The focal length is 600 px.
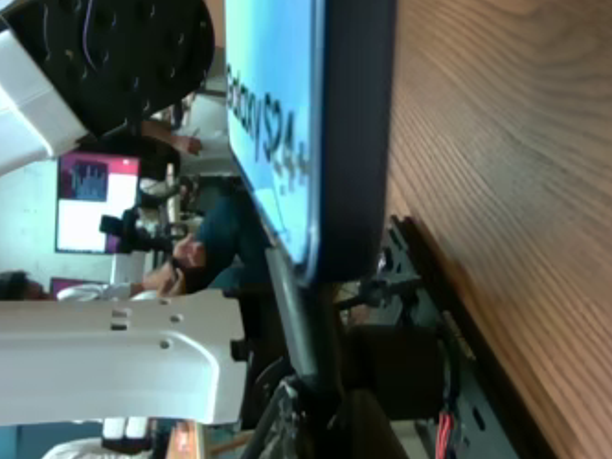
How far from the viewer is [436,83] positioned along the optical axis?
0.493 m

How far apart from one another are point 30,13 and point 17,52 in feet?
0.049

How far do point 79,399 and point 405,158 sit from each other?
0.339 m

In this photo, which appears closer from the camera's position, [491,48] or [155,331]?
[155,331]

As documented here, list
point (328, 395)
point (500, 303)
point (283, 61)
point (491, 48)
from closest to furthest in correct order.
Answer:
point (283, 61) → point (328, 395) → point (500, 303) → point (491, 48)

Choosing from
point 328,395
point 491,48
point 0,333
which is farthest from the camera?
point 491,48

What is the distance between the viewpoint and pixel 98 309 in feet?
1.122

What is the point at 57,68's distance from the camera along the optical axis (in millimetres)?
225

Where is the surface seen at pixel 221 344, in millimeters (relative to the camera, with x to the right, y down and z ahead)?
(-45, 61, 328)

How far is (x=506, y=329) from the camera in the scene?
15.12 inches

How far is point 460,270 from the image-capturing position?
0.440 meters

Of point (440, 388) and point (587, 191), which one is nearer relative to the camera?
point (587, 191)

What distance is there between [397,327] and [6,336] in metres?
0.233

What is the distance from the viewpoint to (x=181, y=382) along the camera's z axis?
33.0 centimetres

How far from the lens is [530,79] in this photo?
37.4 centimetres

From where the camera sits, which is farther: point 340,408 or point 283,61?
point 340,408

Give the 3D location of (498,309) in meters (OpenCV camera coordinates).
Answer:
(0.128, 0.053, 0.392)

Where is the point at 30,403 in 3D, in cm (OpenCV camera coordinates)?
(-14.0, 8.8, 31.8)

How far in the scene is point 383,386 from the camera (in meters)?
0.378

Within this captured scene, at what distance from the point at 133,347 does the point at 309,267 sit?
0.281 metres

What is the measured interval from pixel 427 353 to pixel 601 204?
0.147 m

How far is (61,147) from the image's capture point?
239 millimetres

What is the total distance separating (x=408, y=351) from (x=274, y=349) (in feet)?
0.317
